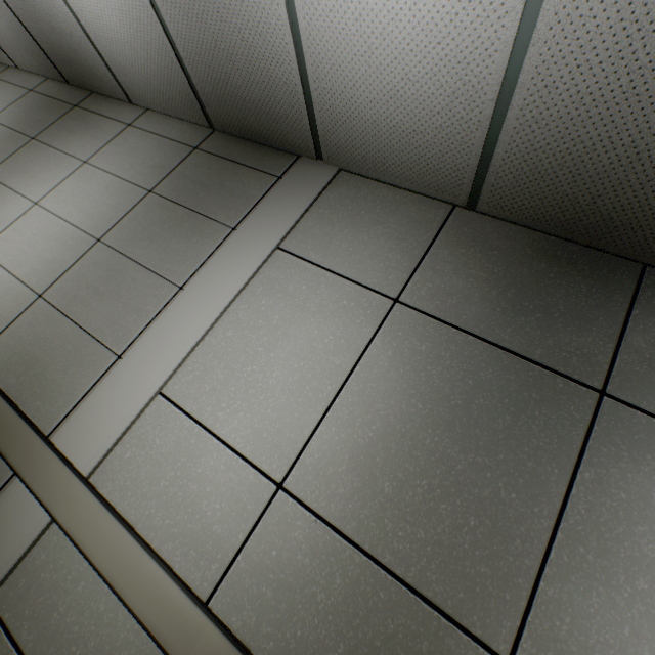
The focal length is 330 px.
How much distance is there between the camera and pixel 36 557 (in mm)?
1373

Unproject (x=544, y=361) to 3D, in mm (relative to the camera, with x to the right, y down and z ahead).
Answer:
(934, 147, 1406)

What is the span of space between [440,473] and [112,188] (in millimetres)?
2803

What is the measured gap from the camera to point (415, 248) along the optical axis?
1769 mm

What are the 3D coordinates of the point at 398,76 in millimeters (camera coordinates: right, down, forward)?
(313, -1104, 1439)

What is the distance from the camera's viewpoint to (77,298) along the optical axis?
1977mm

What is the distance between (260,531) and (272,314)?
3.19ft

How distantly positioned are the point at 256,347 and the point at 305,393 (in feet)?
1.17

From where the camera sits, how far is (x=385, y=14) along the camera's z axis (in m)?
1.28

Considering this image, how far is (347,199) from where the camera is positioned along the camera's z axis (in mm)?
2004

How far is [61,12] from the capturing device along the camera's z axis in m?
2.38

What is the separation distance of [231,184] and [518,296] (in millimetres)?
1877

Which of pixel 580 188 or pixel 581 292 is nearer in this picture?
pixel 580 188

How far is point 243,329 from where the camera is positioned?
5.61ft

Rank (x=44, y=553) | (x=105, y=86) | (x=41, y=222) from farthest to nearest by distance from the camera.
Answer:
(x=105, y=86), (x=41, y=222), (x=44, y=553)

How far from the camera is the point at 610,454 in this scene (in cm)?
122

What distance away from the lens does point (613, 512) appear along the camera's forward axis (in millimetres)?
1148

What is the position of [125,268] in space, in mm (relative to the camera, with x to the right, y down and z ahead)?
(-1249, -364, 2023)

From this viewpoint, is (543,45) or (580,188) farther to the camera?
(580,188)

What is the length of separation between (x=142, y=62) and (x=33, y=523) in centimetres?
288

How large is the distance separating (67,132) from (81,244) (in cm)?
147

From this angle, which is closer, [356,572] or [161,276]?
[356,572]

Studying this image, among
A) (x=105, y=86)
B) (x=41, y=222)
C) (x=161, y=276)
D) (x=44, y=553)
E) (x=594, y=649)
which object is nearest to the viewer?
(x=594, y=649)
